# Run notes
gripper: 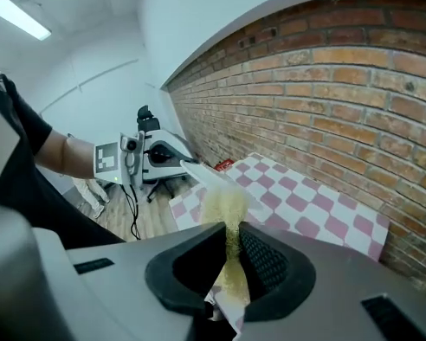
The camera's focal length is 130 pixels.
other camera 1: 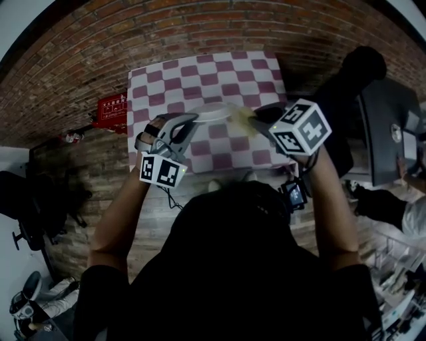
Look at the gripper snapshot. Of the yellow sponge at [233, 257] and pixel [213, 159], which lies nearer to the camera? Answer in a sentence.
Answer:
The closer one is the yellow sponge at [233, 257].
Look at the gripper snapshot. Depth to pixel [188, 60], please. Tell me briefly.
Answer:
Roughly 79.0 cm from the viewpoint.
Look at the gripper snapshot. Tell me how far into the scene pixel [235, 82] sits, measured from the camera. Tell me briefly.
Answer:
65.4 cm from the camera.
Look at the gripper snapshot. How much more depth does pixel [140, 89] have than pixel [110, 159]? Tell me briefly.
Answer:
198.7 cm farther.
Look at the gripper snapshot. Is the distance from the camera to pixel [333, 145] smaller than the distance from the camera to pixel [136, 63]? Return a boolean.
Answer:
true
